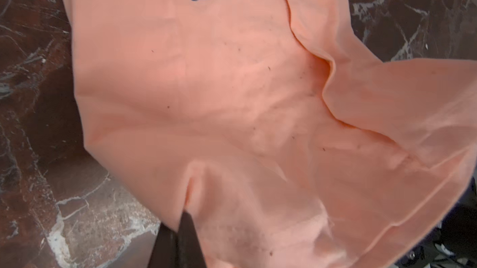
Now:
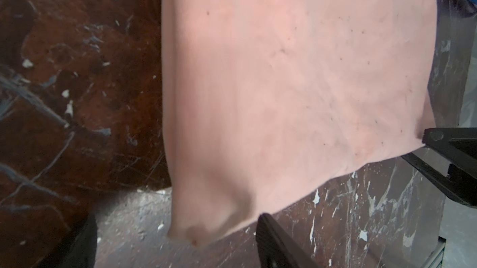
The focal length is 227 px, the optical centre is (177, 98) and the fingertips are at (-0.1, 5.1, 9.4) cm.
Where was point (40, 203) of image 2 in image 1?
[2, 34]
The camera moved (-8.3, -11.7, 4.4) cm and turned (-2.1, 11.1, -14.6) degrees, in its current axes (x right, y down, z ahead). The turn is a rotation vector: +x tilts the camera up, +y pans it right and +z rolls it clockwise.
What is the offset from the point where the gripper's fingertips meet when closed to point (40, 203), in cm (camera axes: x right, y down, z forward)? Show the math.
In image 1: (2, 34)
Lens distortion: small
Corrected for the turn = (2, 34) rotated by (2.1, -11.1, 14.6) degrees = (-55, -46)
Shift in y = -46 - 203 = -249 px
Pixels from centre = -46 - 98 = -144 px
Depth = (focal length · move down - pixels from centre · move ahead) / shift = (227 · (-11.7) - (-144) · 4.4) / (-249) = (-2655.9 - (-633.6)) / (-249) = -2022.3 / (-249) = 8.1 cm
Right of the camera ≈ -4.9 cm
Down from the camera ≈ 3.5 cm
From the fingertips = (right, down, depth) - fingertips = (-4.9, 3.5, 8.1) - (-0.1, 5.1, 9.4) = (-4.8, -1.6, -1.3) cm
Would the fingertips close on that exact spot? no
